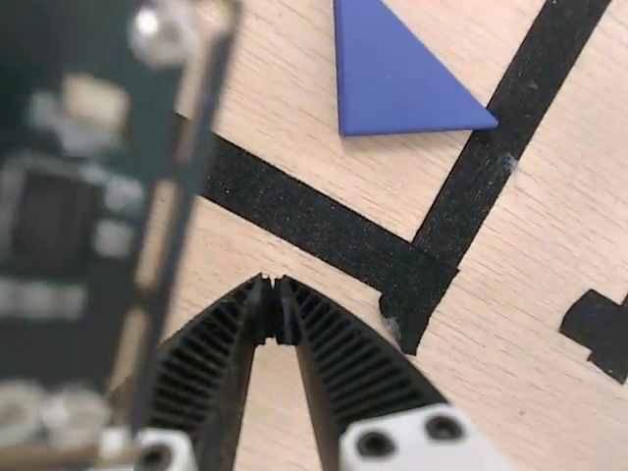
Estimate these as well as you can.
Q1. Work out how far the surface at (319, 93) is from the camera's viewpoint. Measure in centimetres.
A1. 13.4 centimetres.

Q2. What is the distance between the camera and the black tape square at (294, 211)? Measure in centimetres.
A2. It's about 13.9 centimetres away.

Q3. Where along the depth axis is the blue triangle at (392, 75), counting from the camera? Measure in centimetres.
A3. It's about 12.8 centimetres away.

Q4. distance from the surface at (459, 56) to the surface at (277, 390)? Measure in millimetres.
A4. I get 120 millimetres.

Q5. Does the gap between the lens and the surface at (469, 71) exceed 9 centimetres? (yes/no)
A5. yes

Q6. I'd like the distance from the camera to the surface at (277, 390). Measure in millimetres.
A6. I'd say 147 millimetres.

